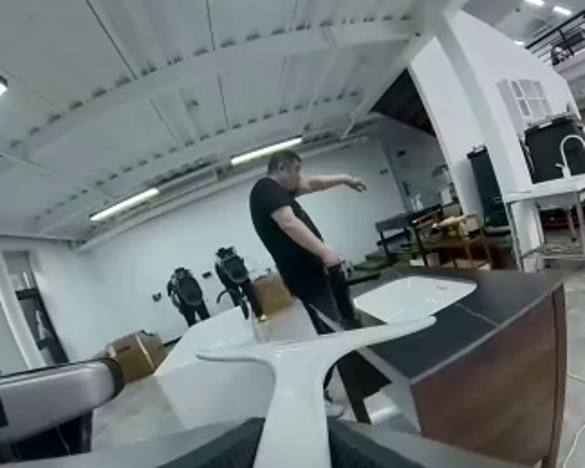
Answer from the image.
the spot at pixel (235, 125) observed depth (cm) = 403.1
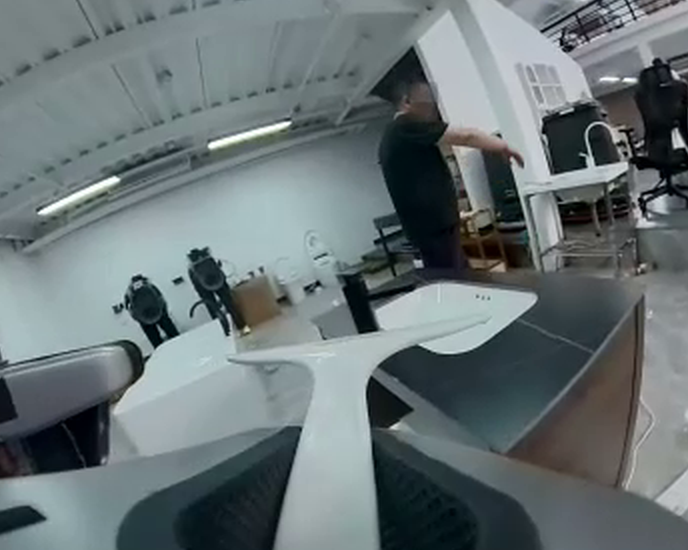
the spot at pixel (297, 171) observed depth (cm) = 525.0
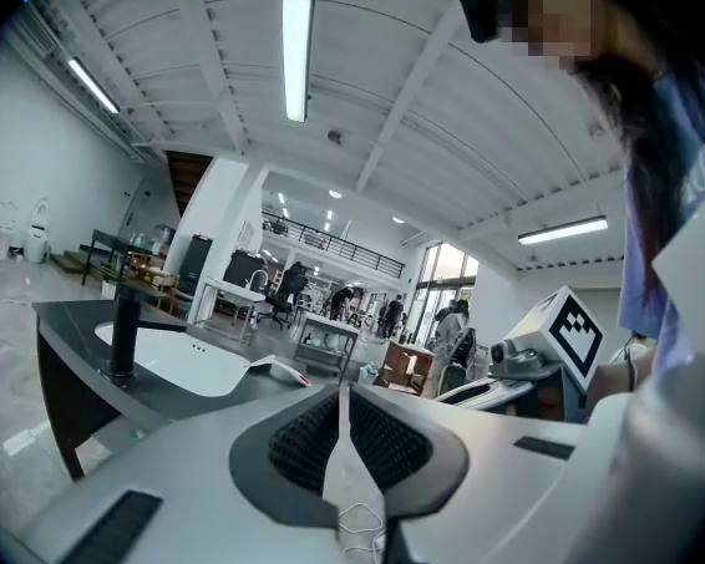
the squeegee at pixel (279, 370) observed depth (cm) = 55.9
